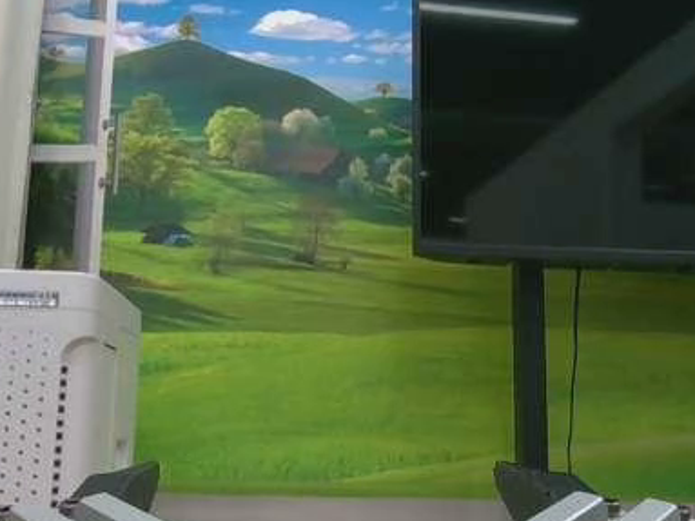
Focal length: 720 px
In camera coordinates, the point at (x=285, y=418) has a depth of 1.238m.
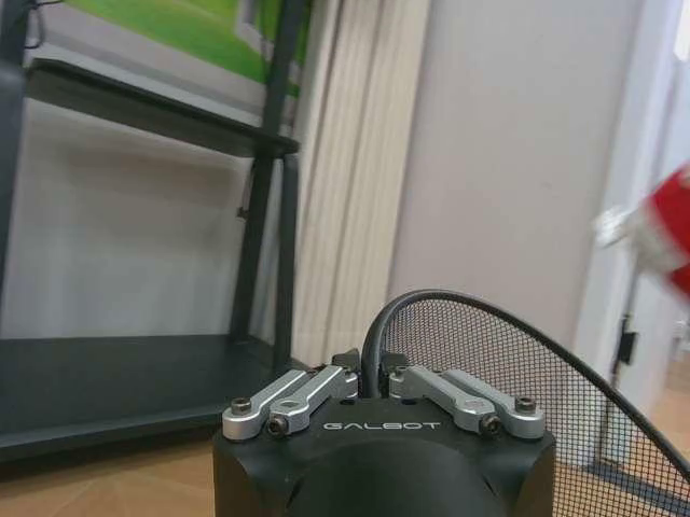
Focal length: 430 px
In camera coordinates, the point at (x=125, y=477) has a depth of 0.621m.
